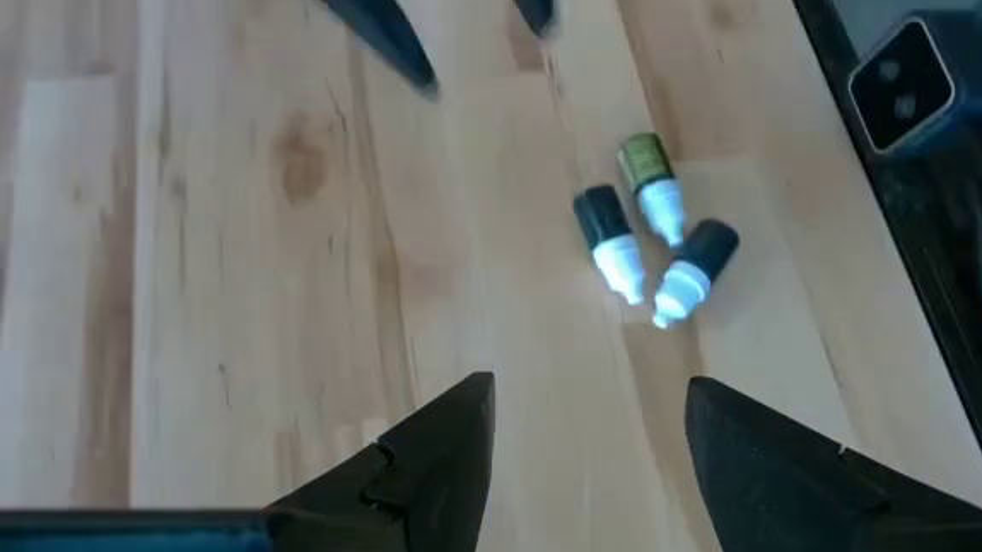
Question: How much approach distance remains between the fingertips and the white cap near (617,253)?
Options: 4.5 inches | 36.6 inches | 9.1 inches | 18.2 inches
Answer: 4.5 inches

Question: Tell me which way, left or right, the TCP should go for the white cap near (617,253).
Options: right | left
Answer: right

